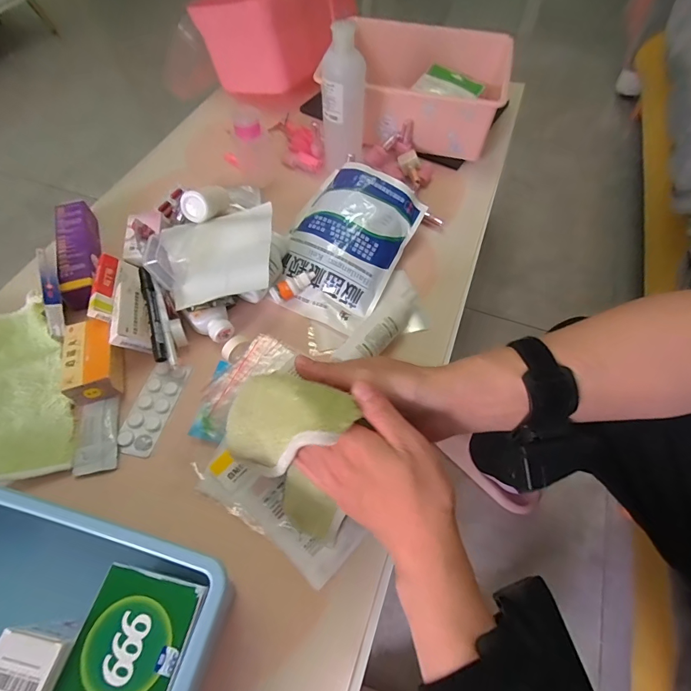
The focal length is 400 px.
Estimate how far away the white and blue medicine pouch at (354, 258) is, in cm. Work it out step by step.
Endpoints: (384, 172), (305, 316)
True span ~ 22.8 cm
Span in pixels = sqrt((384 - 305)**2 + (316 - 172)**2) = 164 px
Depth = focal length * true span / span in pixels = 400 * 22.8 / 164 = 55.6 cm
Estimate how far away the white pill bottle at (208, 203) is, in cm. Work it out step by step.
Endpoints: (179, 204), (230, 204)
True span ~ 7.3 cm
Span in pixels = 230 - 179 = 51 px
Depth = focal length * true span / span in pixels = 400 * 7.3 / 51 = 57.3 cm
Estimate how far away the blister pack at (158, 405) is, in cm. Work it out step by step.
Endpoints: (172, 367), (128, 455)
True span ~ 11.4 cm
Span in pixels = sqrt((172 - 128)**2 + (455 - 367)**2) = 98 px
Depth = focal length * true span / span in pixels = 400 * 11.4 / 98 = 46.5 cm
